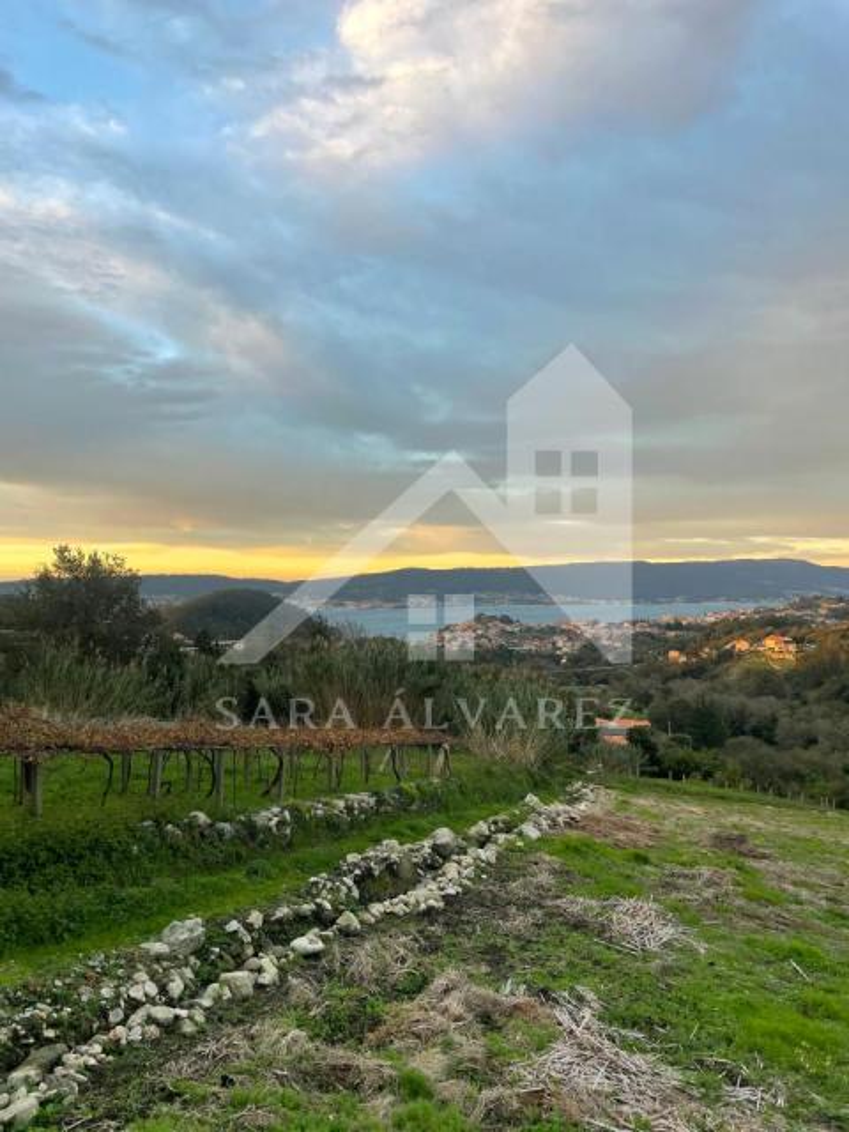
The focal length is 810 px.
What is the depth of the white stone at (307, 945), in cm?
570.7
